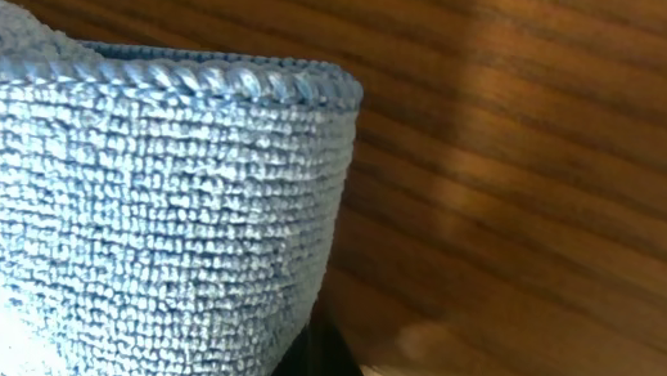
* **estimated depth of the spot at (410, 249) (cm):** 8.7
* **camera-to-spot at (31, 272) distance (cm):** 7.2
* **spatial distance the spot at (450, 356) to the spot at (190, 368) (cm):** 5.4
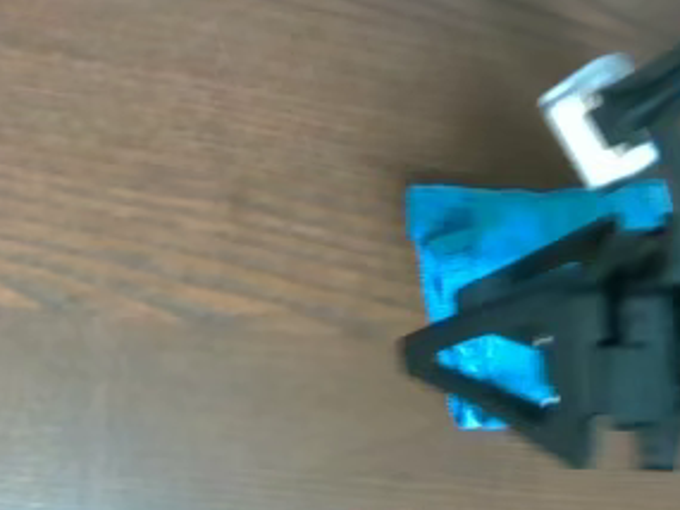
* **estimated depth of the spot at (311, 504) (cm):** 41.1
* **camera-to-spot at (554, 504) distance (cm):** 43.1
* **spatial distance the spot at (614, 315) to the spot at (266, 256) (cm):** 23.1
